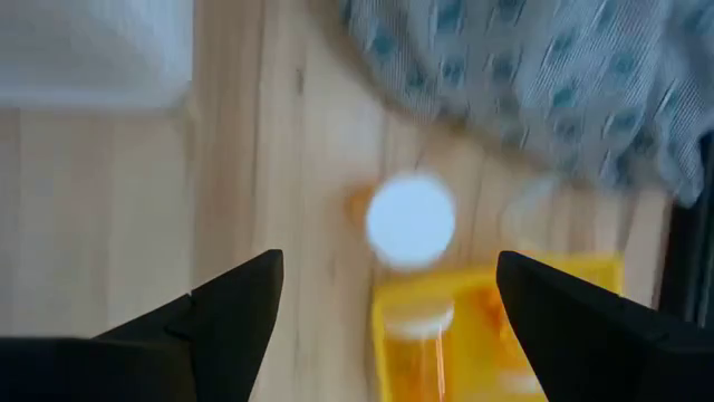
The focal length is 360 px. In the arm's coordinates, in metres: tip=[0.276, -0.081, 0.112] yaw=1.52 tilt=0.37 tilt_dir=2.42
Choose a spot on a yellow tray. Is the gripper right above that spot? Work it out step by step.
Yellow tray: at (490, 334)
Going straight down, the gripper lands at: (327, 218)
Offset right in the image ≈ 0.110 m
Offset up in the image ≈ -0.082 m
Image right, in the arm's axes = (cos(yaw), sin(yaw)) = (cos(1.52), sin(1.52)) = (0.051, 0.999)
Image up, in the arm's axes = (-sin(yaw), cos(yaw)) = (-0.999, 0.051)
Move = offset right · image right + offset up · image up = 0.110 · (0.051, 0.999) + (-0.082) · (-0.999, 0.051) = (0.088, 0.106) m
Goal = tip + move = (0.276, -0.081) + (0.088, 0.106) = (0.364, 0.025) m
Distance to move = √(0.088² + 0.106²) = 0.138 m
Lined up (within 0.02 m)? 0.138 ≥ 0.02, so no
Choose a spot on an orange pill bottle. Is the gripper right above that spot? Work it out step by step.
Orange pill bottle: at (412, 219)
Going straight down, the gripper lands at: (327, 218)
Offset right in the image ≈ 0.030 m
Offset up in the image ≈ 0.007 m
Image right, in the arm's axes = (cos(yaw), sin(yaw)) = (cos(1.52), sin(1.52)) = (0.051, 0.999)
Image up, in the arm's axes = (-sin(yaw), cos(yaw)) = (-0.999, 0.051)
Move = offset right · image right + offset up · image up = 0.030 · (0.051, 0.999) + 0.007 · (-0.999, 0.051) = (-0.005, 0.030) m
Goal = tip + move = (0.276, -0.081) + (-0.005, 0.030) = (0.271, -0.051) m
Distance to move = √((-0.005)² + 0.030²) = 0.030 m
Lined up (within 0.02 m)? 0.030 ≥ 0.02, so no
